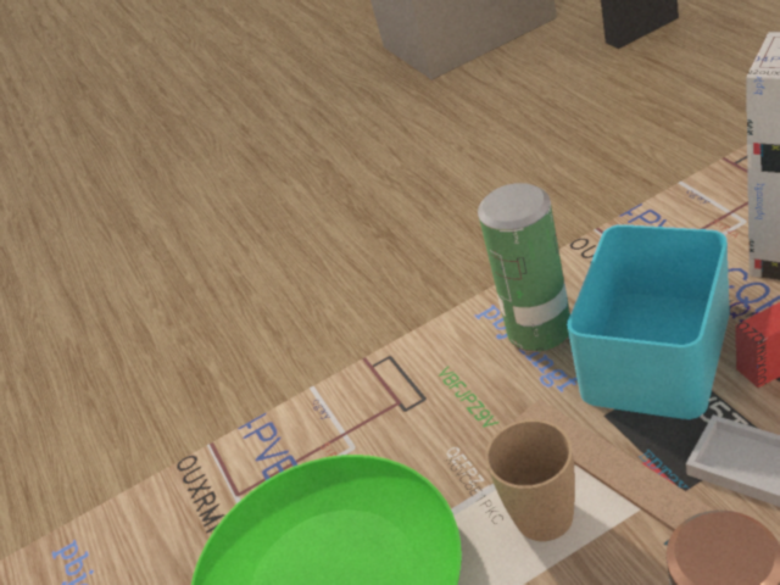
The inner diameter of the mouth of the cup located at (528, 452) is 51 mm.
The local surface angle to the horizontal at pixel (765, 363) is 90 deg.
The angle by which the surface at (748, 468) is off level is 0 deg.
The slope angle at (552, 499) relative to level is 86 deg.
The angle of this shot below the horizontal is 39 deg.
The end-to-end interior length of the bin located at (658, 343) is 118 mm.
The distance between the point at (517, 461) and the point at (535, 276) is 143 mm.
